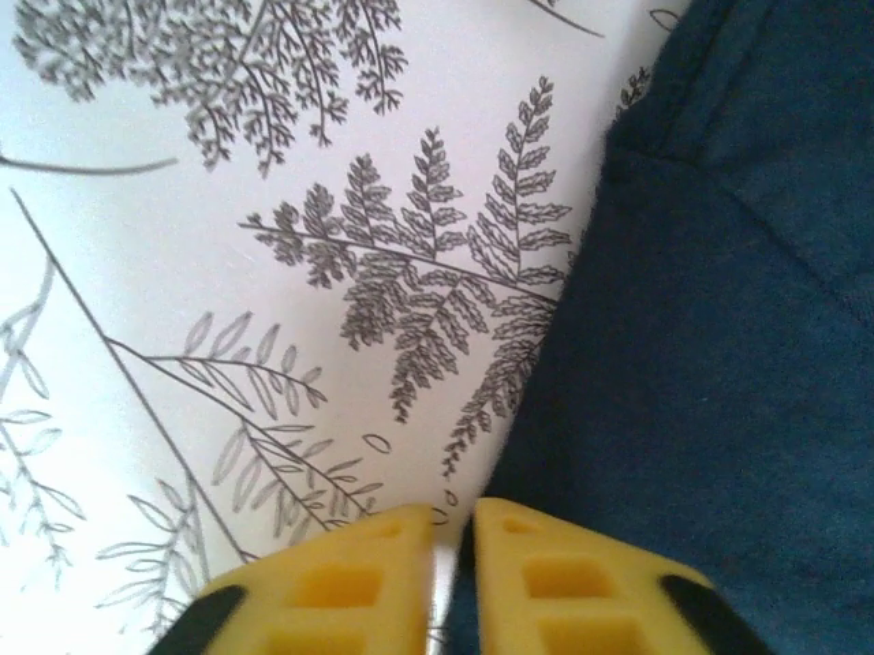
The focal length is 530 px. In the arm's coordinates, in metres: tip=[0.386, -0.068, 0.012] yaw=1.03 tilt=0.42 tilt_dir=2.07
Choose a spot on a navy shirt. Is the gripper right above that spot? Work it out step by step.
Navy shirt: at (710, 384)
Spot straight below the gripper: (451, 522)
Gap right in the image ≈ 0.048 m
Gap up in the image ≈ 0.023 m
Image right, in the arm's axes = (cos(yaw), sin(yaw)) = (cos(1.03), sin(1.03)) = (0.515, 0.857)
Image up, in the arm's axes = (-sin(yaw), cos(yaw)) = (-0.857, 0.515)
Move = gap right × image right + gap up × image up = 0.048 × (0.515, 0.857) + 0.023 × (-0.857, 0.515) = (0.005, 0.053) m
Target = tip + move = (0.386, -0.068) + (0.005, 0.053) = (0.391, -0.015) m
Length of the move = √(0.005² + 0.053²) = 0.053 m
Lined up (within 0.02 m)? 0.053 ≥ 0.02, so no
